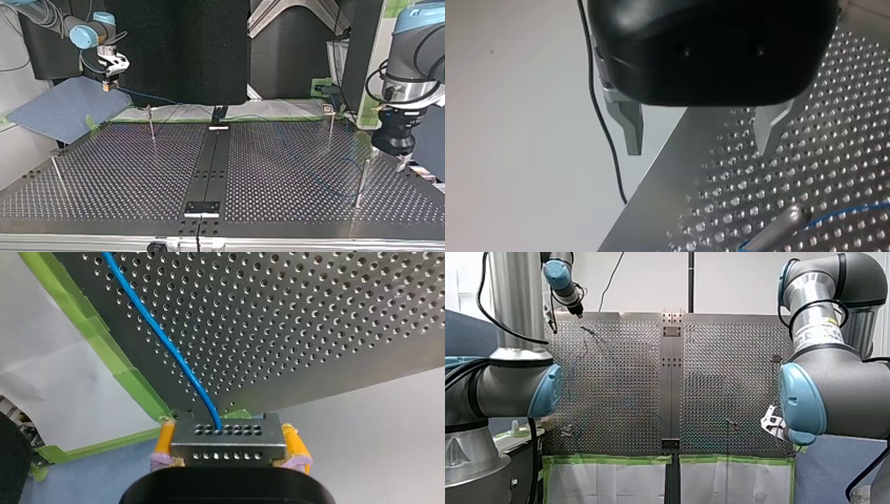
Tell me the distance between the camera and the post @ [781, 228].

About 18.0 cm.

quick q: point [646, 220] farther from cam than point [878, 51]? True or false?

False.

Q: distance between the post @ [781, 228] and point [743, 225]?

About 15.0 cm.

